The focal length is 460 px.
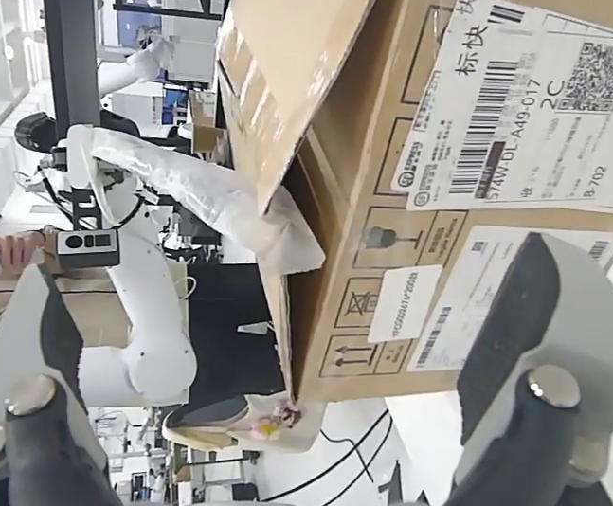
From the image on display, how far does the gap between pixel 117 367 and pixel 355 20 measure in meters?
0.623

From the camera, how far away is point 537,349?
79 millimetres

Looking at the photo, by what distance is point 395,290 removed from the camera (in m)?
0.217

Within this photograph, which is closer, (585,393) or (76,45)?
(585,393)

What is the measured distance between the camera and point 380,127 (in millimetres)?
164

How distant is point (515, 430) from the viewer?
7.1 cm

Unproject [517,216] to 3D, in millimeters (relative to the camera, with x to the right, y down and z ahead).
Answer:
(94, -15, 205)

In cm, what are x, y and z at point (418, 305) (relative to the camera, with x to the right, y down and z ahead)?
(5.3, 2.7, 22.7)

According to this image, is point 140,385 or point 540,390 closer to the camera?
point 540,390

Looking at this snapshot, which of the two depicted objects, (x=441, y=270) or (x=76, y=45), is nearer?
(x=441, y=270)

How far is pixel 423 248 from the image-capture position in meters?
0.205

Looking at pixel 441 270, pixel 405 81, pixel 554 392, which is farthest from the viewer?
pixel 441 270

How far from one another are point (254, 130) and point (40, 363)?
6.28 inches

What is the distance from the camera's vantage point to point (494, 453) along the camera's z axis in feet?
0.231

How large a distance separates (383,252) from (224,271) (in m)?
1.028

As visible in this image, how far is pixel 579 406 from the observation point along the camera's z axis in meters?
0.072

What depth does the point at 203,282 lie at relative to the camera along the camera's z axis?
3.830ft

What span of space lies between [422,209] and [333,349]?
3.40 inches

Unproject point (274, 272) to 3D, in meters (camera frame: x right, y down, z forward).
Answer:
(-0.015, 0.010, 0.204)

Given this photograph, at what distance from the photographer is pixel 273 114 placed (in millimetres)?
202

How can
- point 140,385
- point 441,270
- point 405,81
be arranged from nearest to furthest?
point 405,81 → point 441,270 → point 140,385

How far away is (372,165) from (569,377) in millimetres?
114

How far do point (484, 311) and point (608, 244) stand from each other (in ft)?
0.234
